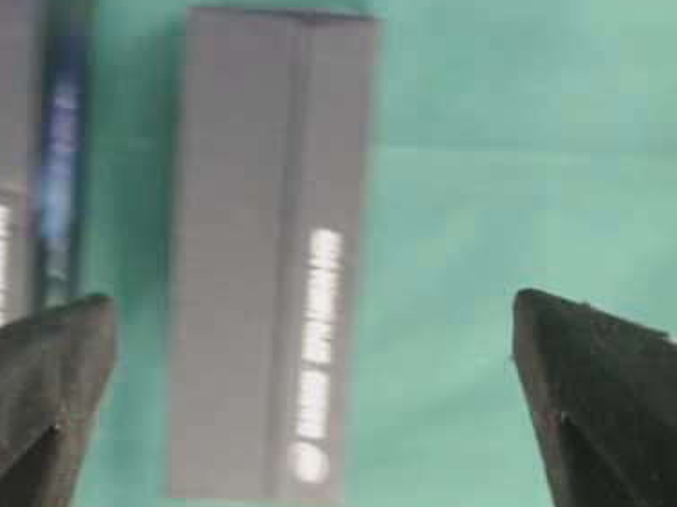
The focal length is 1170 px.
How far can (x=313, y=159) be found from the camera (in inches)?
12.62

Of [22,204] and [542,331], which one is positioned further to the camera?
[22,204]

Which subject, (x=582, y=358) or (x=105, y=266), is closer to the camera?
(x=582, y=358)

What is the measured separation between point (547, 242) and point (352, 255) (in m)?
0.12

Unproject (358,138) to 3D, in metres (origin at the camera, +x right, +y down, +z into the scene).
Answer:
(0.005, -0.031, 0.320)

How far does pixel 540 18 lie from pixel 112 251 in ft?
0.55

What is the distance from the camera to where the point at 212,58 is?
12.39 inches

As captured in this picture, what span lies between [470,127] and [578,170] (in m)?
0.04

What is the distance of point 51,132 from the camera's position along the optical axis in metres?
0.34

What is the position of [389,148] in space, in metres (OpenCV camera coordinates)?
(0.018, -0.036, 0.410)

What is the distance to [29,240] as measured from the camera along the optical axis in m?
0.33

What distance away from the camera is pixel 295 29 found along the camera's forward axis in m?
0.31

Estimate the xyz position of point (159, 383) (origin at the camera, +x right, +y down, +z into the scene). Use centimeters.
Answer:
(-6.5, 4.7, 42.6)

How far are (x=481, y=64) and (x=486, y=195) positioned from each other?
4.6 cm

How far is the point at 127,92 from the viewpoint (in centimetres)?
40.3

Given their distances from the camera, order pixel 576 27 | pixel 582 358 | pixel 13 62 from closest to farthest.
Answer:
pixel 582 358
pixel 13 62
pixel 576 27

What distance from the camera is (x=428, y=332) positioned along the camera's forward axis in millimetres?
424

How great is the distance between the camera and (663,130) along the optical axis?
0.41 meters

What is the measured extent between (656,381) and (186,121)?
0.23 m

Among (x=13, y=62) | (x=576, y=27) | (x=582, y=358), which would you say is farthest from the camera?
(x=576, y=27)

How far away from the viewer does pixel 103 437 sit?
1.409ft

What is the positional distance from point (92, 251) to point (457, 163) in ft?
0.43
